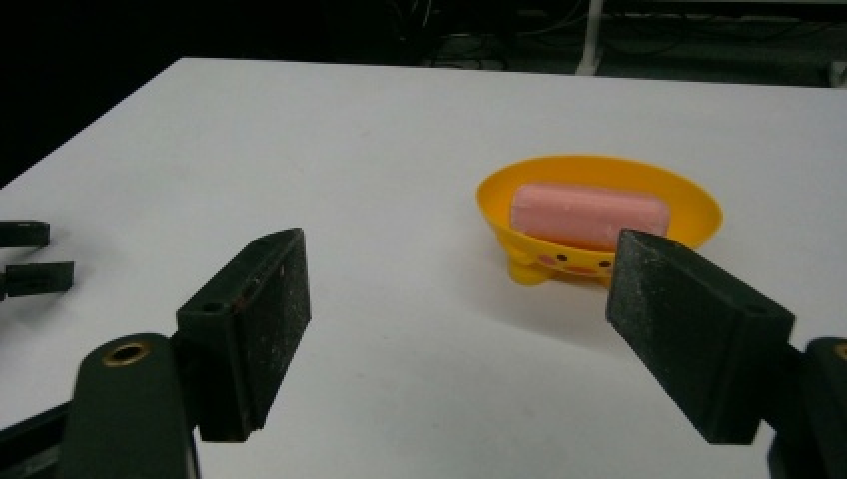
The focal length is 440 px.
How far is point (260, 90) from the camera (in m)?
0.514
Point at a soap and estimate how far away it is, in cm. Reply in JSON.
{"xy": [588, 212], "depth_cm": 21.6}
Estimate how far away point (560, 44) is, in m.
1.794
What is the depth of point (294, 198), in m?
0.373
